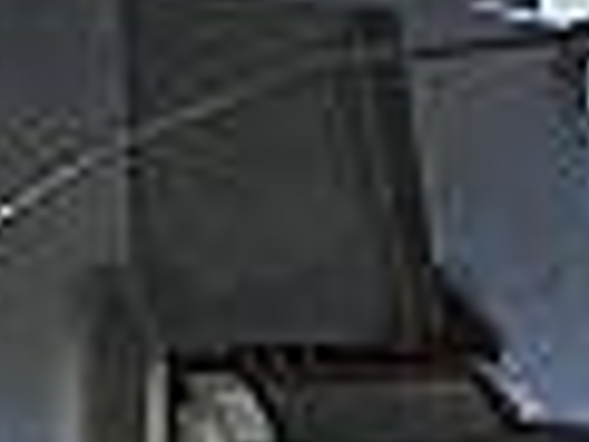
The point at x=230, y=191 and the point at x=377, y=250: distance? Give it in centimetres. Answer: Approximately 10.4 centimetres.
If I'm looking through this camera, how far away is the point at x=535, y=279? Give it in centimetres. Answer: It's 57.5 centimetres away.
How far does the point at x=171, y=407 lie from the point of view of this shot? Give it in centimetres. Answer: 39.9 centimetres, roughly.
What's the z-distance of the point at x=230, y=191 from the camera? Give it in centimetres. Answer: Roughly 52.1 centimetres from the viewpoint.
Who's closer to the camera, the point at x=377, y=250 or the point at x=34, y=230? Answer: the point at x=34, y=230
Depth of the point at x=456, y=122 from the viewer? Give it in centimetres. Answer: Roughly 57.8 centimetres from the viewpoint.
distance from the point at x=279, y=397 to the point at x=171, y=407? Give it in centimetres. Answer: Straight line: 5.1 centimetres.
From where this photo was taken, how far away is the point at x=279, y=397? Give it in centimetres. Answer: Maybe 38.8 centimetres.
